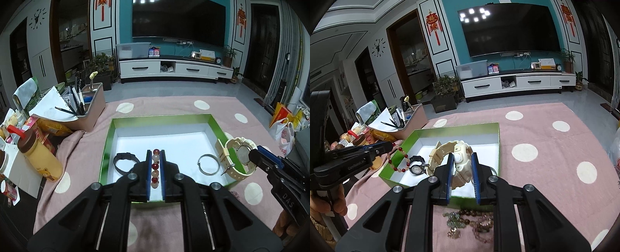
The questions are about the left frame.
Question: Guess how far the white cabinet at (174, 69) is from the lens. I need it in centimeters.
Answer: 170.1 centimeters

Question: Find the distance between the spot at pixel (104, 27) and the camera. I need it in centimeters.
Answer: 130.2 centimeters

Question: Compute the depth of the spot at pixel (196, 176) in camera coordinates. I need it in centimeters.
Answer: 24.7 centimeters

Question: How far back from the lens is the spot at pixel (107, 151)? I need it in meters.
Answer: 0.226 meters

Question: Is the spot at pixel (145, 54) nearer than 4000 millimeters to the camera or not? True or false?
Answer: True

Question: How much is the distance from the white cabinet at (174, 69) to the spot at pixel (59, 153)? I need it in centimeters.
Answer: 181.1 centimeters

